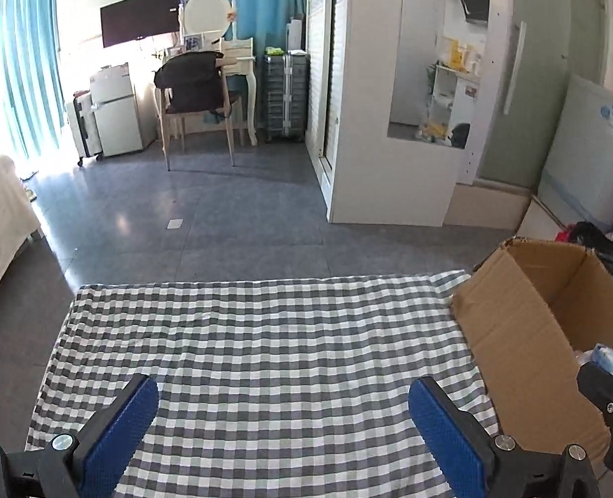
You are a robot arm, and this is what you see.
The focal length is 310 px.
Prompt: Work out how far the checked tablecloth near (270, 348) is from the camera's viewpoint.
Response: 0.32 meters

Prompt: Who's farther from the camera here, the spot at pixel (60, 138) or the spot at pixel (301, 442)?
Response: the spot at pixel (60, 138)

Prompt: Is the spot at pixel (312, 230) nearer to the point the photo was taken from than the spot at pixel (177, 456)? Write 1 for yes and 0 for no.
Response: 0

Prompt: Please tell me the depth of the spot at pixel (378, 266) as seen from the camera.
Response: 1.24 meters

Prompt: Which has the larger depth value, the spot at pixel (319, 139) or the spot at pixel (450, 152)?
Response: the spot at pixel (319, 139)

